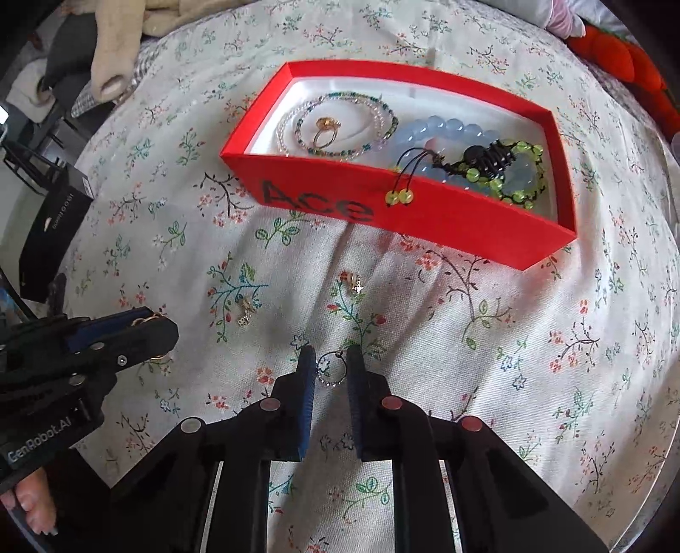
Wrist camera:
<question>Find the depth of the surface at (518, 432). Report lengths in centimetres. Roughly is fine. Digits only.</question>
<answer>11</answer>
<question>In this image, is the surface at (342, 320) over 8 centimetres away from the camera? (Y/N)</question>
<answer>Y</answer>
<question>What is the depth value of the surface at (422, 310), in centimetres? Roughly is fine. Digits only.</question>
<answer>13</answer>
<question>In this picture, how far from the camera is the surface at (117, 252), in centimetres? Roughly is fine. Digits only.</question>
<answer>17</answer>
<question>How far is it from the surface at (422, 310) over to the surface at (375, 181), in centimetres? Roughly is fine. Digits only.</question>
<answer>7</answer>
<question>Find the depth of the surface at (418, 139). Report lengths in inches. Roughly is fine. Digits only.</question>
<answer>5</answer>
